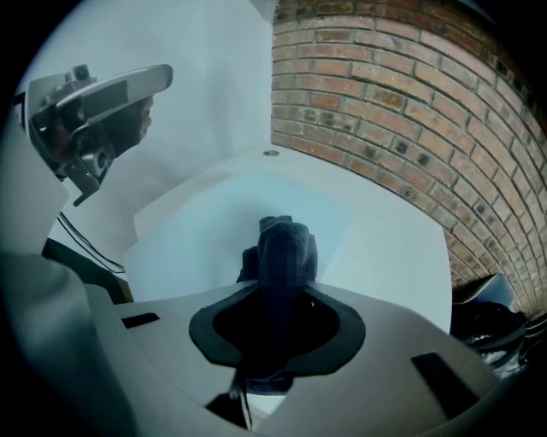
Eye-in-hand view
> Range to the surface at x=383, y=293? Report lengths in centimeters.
approx. 17.0 centimeters
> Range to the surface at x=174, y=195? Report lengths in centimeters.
approx. 32.4 centimeters
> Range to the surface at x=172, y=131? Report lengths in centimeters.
approx. 27.8 centimeters
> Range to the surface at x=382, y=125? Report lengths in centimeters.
approx. 27.1 centimeters
